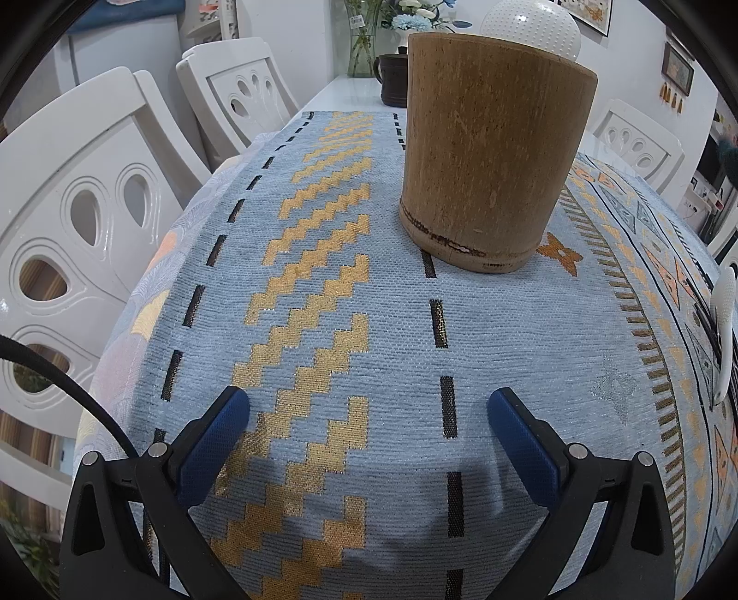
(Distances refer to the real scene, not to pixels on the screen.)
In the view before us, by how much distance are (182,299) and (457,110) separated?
17.2cm

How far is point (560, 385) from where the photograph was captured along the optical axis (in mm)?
123

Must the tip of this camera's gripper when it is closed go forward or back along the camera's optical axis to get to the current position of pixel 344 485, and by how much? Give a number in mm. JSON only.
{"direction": "back", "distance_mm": 31}

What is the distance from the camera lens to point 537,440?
73mm

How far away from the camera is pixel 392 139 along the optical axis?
271mm

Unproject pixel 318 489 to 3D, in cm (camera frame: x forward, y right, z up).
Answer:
(9.8, -1.9, -7.1)

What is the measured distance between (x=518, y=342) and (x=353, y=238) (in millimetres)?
114

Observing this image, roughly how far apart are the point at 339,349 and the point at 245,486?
78 millimetres

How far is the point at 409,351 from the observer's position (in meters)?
0.132

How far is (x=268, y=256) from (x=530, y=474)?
0.174 meters

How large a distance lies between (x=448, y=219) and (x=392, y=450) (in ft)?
0.373

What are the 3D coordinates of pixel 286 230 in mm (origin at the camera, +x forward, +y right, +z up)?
(180, -53, 55)

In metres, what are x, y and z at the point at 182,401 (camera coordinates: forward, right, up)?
(0.115, -0.090, -0.044)

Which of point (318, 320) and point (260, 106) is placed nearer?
point (318, 320)

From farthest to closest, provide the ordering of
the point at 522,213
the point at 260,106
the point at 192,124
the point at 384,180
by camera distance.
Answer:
1. the point at 260,106
2. the point at 192,124
3. the point at 384,180
4. the point at 522,213

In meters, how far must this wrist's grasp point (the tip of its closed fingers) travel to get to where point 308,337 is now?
0.036

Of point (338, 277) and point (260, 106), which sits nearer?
point (338, 277)

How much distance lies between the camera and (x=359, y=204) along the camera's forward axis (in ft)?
0.633

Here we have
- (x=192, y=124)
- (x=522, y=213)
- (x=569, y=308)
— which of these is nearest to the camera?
(x=522, y=213)

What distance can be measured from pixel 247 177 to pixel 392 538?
27.3 centimetres

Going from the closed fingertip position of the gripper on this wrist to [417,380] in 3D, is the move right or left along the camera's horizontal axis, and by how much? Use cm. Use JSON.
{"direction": "right", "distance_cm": 2.3}

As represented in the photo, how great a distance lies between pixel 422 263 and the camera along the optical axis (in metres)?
0.161

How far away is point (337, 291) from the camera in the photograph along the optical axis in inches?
6.00

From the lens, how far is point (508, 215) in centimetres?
12.1

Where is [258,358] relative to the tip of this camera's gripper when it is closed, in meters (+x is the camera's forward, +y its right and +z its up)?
(0.001, -0.052, 0.013)

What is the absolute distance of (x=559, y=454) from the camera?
64 millimetres

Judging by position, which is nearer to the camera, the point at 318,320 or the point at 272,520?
the point at 272,520
